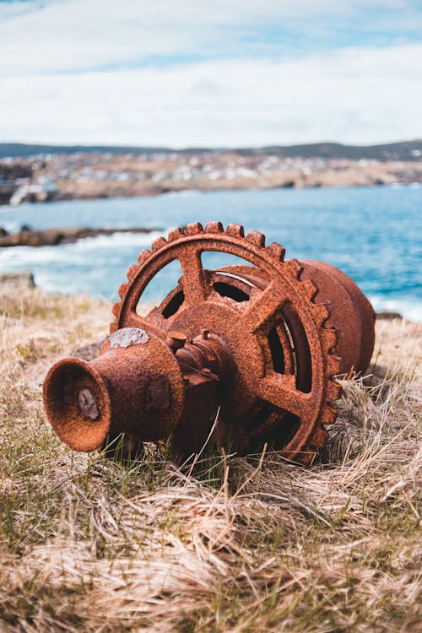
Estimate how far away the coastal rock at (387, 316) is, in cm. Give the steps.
Opposite edges: (375, 315), (402, 316)
Real span: about 38.1 cm
Span in pixels = sqrt((402 - 375)^2 + (316 - 315)^2) = 27 px
Focal length: about 630 px
Depth = focal length * real span / span in pixels = 630 * 38.1 / 27 = 889.0 cm
